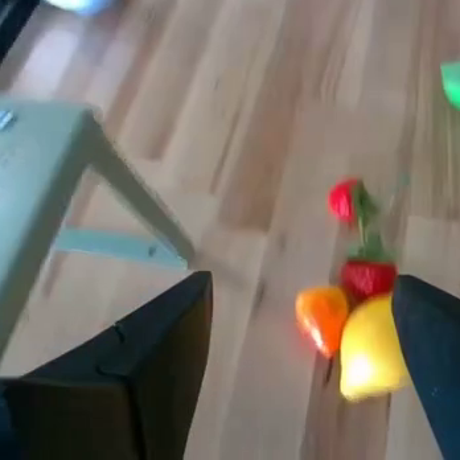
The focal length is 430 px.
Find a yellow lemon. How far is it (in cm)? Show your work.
Location: (374, 373)
Edge pixels: (357, 308), (377, 394)
Size in the image = sqrt((377 - 357)^2 + (394 - 308)^2) = 88 px
Real size ≈ 4.4 cm
Distance from the camera = focal length * real size / size in the image = 430 * 4.4 / 88 = 21.5 cm
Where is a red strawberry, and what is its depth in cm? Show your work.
Location: (365, 279)
Edge pixels: (368, 261), (368, 296)
Size in the image = 296 - 261 = 35 px
Real size ≈ 2.0 cm
Distance from the camera = focal length * real size / size in the image = 430 * 2.0 / 35 = 24.6 cm
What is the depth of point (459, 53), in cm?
33.6
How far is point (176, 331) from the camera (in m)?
0.075
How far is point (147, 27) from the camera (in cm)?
38.9
